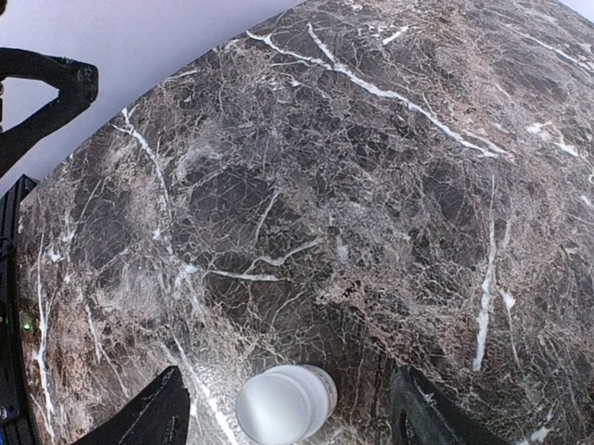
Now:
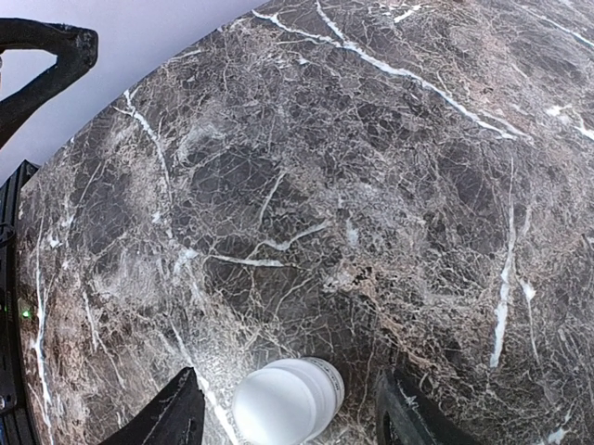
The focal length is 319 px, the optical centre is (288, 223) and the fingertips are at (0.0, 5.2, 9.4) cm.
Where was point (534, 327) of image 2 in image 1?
[514, 333]
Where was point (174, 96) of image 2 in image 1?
[171, 116]
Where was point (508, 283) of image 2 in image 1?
[488, 293]
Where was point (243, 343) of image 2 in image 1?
[242, 352]
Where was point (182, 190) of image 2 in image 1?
[181, 208]
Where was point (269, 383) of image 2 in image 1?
[268, 387]
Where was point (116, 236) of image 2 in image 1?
[117, 252]
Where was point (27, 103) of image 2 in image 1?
[31, 135]
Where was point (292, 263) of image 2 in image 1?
[287, 278]
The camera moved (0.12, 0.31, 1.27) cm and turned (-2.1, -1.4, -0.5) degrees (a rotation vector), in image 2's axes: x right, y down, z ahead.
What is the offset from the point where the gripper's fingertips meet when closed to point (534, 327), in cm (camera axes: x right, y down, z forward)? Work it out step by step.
Same point in image 1: (514, 333)
Lens distortion: too large to triangulate
Depth ≈ 11.8 cm
Right of the camera ≈ 12.0 cm
Down from the camera ≈ 5.1 cm
Offset = (right, down, depth) - fingertips = (12.0, 5.1, 11.8) - (0.0, 5.2, 9.4) = (12.0, -0.1, 2.4) cm
Would the fingertips close on that exact spot? no
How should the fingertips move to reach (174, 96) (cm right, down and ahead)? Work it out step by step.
Same point in image 1: (171, 116)
Lens distortion: too large to triangulate
Depth ≈ 25.9 cm
Right of the camera ≈ -10.3 cm
Down from the camera ≈ -11.4 cm
Offset = (right, down, depth) - fingertips = (-10.3, -11.4, 25.9) - (0.0, 5.2, 9.4) = (-10.3, -16.6, 16.5) cm
Would the fingertips close on that exact spot? no
